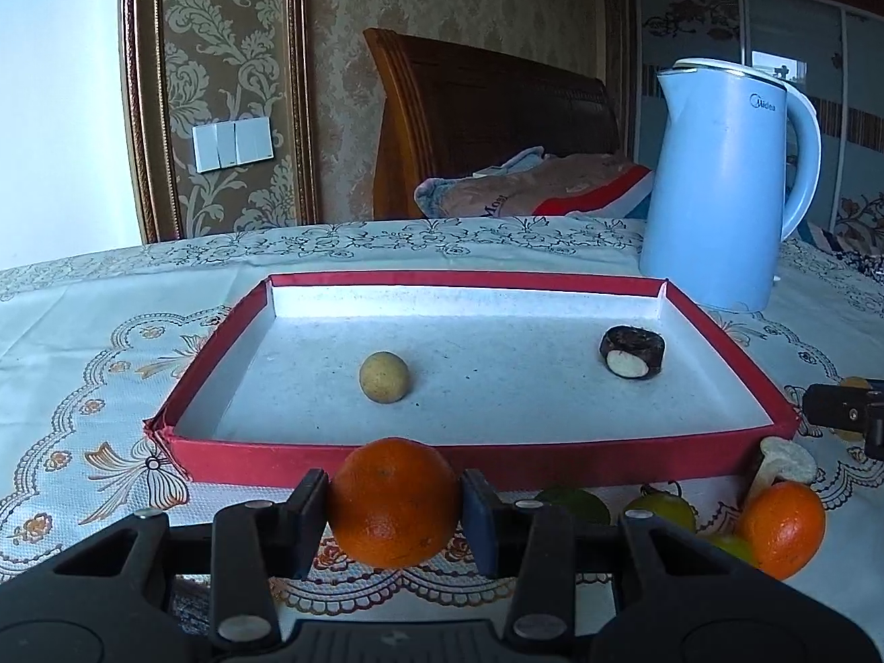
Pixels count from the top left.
If a photographer sorted just the pale blue kettle and the orange at x=392, y=495 into near and far layers, would the orange at x=392, y=495 go in the foreground or the background? Answer: the foreground
If the arm must approach the pale blue kettle from the side without crossing over the small round tan fruit at x=385, y=374 in the image, should it come from the right or left? Answer: right
Should the camera pan right to bring the pale blue kettle to the centre of the shot? Answer: yes
With two side-by-side cameras at this spot, which would have the smaller pixel offset between views: the orange at x=392, y=495 or the pale blue kettle? Answer: the pale blue kettle
